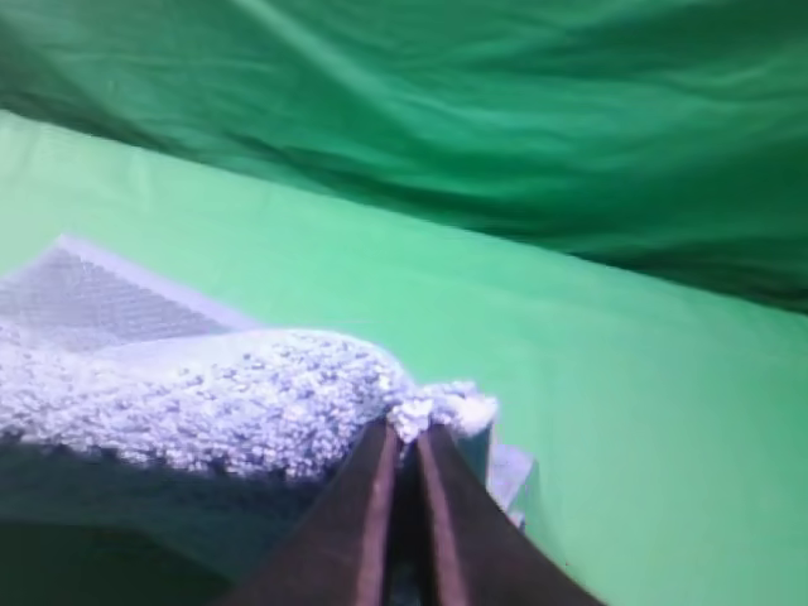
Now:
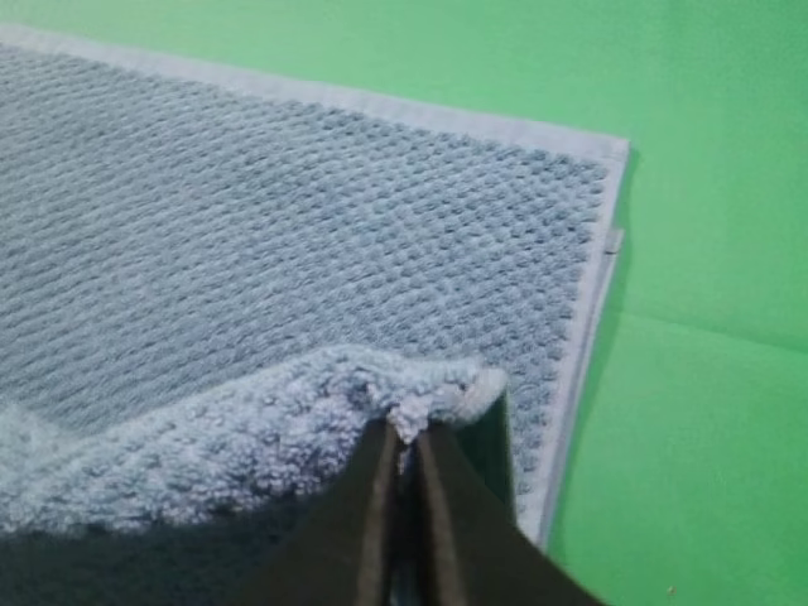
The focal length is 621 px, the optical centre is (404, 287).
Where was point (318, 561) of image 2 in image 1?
on the gripper
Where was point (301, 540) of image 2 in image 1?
on the gripper
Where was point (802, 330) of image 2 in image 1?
out of view
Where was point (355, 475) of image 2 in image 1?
on the gripper
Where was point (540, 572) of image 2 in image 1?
on the gripper
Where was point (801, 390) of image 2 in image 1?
out of view
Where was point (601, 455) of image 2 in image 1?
out of view
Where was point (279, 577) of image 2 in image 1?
on the gripper
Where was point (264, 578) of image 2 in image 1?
on the gripper
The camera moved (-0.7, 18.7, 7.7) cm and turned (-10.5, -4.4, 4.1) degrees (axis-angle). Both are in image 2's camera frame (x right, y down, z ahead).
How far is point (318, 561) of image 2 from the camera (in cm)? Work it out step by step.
Same point in image 1: it moves with the camera, so can't triangulate
Depth: about 7.3 cm
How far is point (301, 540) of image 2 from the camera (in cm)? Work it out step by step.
Same point in image 1: it moves with the camera, so can't triangulate
Depth: about 7.7 cm
